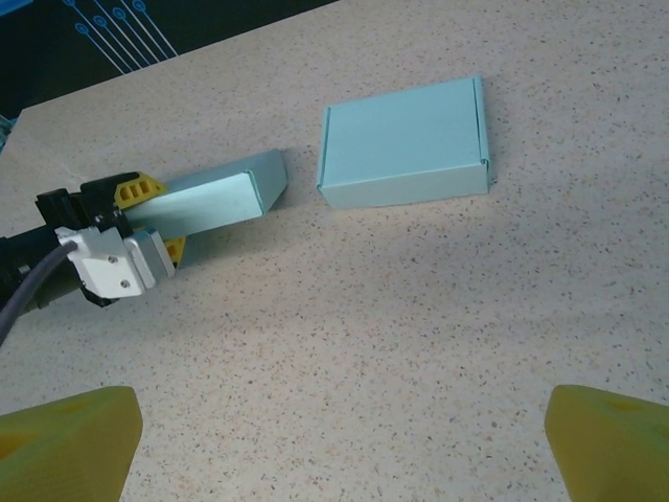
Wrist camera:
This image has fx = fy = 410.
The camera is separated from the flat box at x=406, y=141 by 14 in.
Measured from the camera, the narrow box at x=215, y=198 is 14 in away.
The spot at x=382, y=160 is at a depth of 15 in.
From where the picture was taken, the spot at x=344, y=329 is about 14 in away.
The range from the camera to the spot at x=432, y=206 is 15 in.
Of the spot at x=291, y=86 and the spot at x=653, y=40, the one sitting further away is the spot at x=291, y=86.
